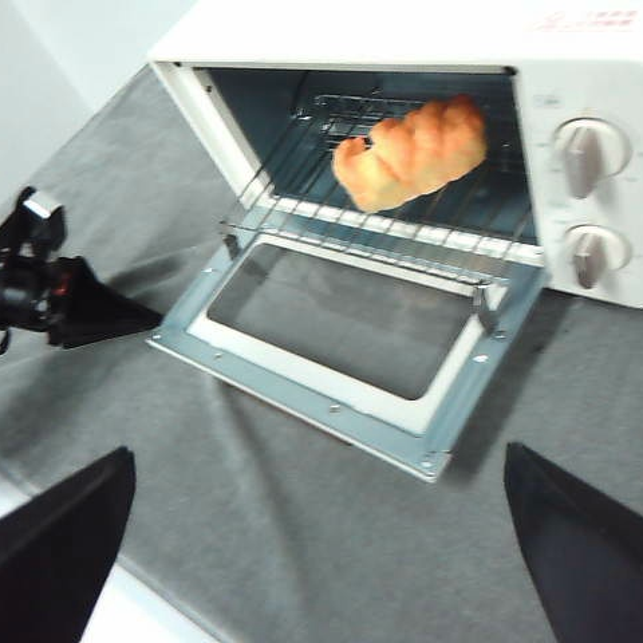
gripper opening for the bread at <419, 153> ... 54 millimeters
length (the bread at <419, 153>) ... 105 millimeters
